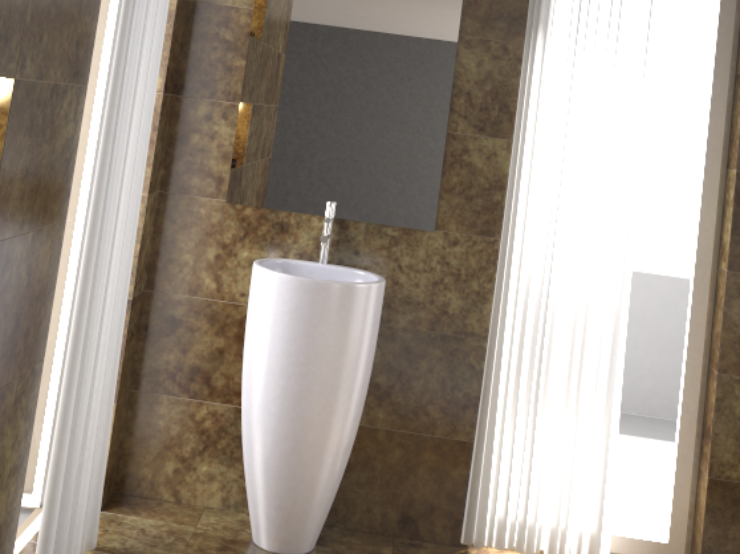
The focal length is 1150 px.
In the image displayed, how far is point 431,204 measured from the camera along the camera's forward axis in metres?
4.24

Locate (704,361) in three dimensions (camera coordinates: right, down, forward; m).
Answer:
(1.22, 0.29, 4.42)

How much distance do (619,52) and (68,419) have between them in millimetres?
2259

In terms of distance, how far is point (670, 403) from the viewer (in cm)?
694

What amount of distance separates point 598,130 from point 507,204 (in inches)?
17.0

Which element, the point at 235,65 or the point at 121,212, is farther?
the point at 235,65

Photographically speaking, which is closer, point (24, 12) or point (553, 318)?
point (24, 12)

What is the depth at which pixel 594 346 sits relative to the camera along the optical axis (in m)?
4.30

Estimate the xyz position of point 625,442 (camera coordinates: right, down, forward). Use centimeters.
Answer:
(130, 81, 631)

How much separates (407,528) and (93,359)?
147 cm

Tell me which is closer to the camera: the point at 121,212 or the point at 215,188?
the point at 121,212

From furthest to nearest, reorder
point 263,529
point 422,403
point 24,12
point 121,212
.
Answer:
point 422,403
point 263,529
point 121,212
point 24,12

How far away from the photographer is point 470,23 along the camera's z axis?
4157 millimetres

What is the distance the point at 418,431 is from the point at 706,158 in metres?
1.44

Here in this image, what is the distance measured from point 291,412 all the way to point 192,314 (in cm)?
63

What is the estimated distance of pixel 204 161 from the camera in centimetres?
425

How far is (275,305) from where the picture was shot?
12.8 feet

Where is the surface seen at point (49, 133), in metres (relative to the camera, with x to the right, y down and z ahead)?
(-0.78, -0.34, 2.77)

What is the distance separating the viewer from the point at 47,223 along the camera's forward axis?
2904mm

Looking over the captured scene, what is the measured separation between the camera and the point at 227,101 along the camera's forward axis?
4217 mm

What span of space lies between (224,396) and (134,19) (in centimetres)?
160

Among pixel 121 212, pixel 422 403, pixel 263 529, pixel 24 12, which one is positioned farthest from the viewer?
pixel 422 403

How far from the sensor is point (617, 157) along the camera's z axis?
4178 millimetres
